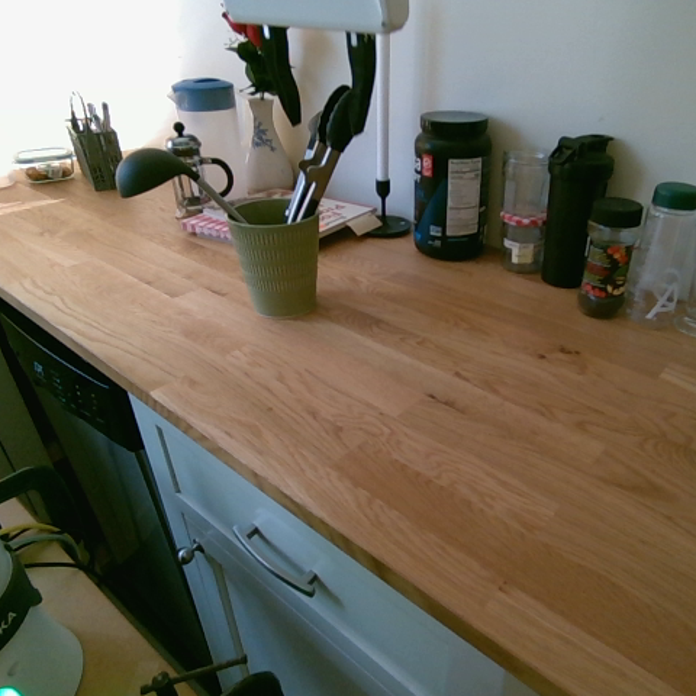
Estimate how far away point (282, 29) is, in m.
0.57
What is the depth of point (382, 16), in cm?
49.8
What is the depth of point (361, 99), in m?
0.57
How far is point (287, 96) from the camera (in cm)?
60.7
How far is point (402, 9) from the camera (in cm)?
50.6
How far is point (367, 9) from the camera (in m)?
0.50
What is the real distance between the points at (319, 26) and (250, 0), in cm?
8.4
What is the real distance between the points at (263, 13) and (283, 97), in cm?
7.9
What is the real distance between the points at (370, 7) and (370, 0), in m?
0.005
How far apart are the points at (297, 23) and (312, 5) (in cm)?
2.6
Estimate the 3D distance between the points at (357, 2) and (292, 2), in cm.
7.5
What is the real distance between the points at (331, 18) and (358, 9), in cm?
3.2
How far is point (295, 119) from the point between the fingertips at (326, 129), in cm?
4.0
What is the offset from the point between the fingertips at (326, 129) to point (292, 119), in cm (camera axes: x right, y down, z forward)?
-3.9, -1.3, 0.6
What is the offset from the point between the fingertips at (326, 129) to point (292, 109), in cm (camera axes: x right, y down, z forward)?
-3.8, -2.2, 0.2
